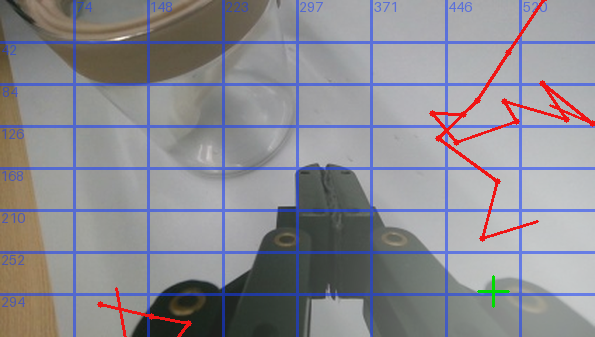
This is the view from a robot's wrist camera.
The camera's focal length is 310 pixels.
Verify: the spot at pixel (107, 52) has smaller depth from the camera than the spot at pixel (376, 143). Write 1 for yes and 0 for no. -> 1
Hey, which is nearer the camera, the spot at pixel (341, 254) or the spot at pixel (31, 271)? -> spot at pixel (341, 254)
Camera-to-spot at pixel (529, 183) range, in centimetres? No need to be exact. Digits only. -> 14
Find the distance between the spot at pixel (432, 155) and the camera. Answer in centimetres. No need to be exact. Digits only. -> 15
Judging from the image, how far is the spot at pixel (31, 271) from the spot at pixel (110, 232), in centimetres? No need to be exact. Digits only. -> 5
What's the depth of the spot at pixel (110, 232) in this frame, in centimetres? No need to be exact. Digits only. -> 16
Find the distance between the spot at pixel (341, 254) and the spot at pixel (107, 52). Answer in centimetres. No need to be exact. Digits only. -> 8
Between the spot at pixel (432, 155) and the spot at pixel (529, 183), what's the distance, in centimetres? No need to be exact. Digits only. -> 4
